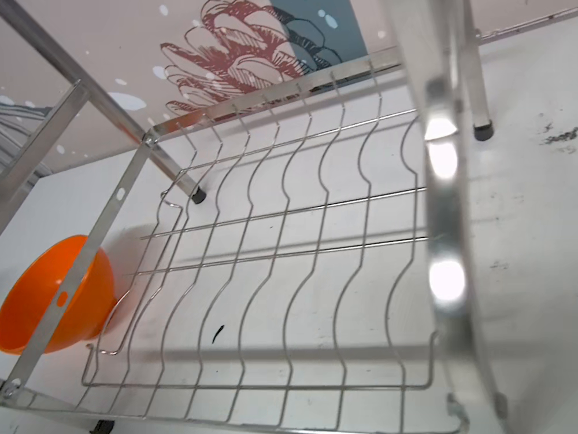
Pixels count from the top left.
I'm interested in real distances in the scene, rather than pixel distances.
### How much is the distance from the spot at pixel [260, 263] to the spot at pixel [59, 225]?
0.384m

### Measure the spot at pixel [249, 147] to the spot at pixel [154, 427], straight line.
0.290m

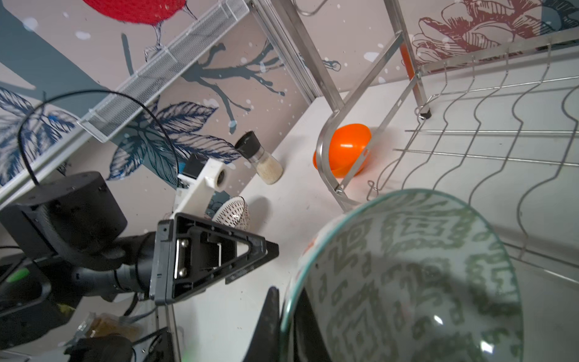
### How much is the distance from the spot at pixel [153, 17] to the spot at pixel [505, 76]?
0.733m

### Measure the spot at pixel [447, 45] to the spot at pixel [85, 238], straight line.
0.639m

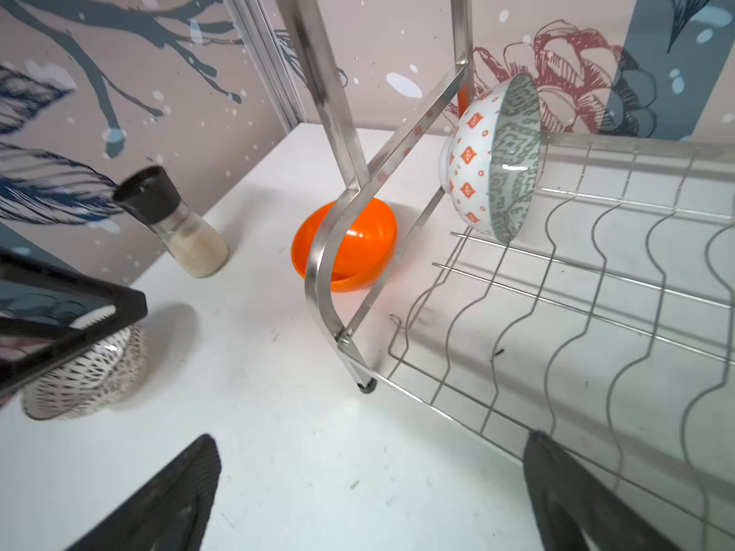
### How much is the distance from the spot at pixel [455, 344] to the spot at pixel [458, 45]?
0.233m

### Measure the spot at pixel [304, 464] to the spot at pixel [528, 49], straight line.
0.490m

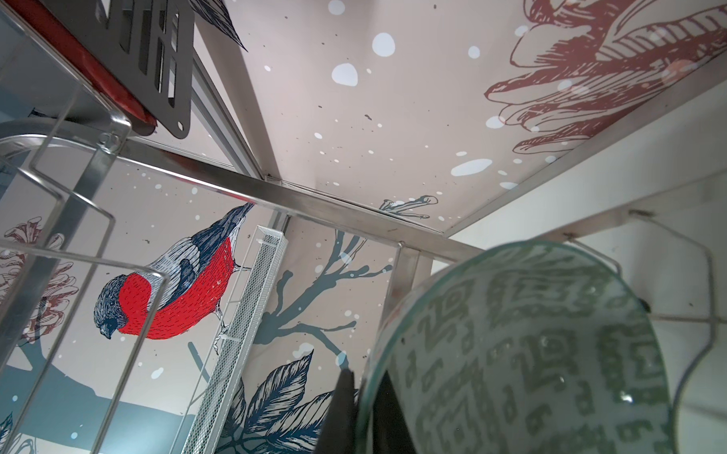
### How much is the distance from the spot at pixel [217, 113] to the spot at pixel [425, 95]?
0.266m

### Measure the spot at pixel [156, 442] to the spot at pixel [132, 279], straight line.
0.302m

